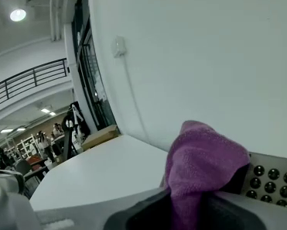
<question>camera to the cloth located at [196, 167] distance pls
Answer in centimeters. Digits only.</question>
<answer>8.1</answer>
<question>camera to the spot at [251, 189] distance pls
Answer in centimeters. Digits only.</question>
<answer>6.4</answer>
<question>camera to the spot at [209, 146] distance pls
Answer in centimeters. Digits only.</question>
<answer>8.3</answer>
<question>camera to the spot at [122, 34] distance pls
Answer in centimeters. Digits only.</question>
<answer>58.1</answer>
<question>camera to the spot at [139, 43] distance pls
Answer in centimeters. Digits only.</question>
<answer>48.1</answer>
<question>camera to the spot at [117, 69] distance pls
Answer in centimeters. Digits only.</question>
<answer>71.7</answer>
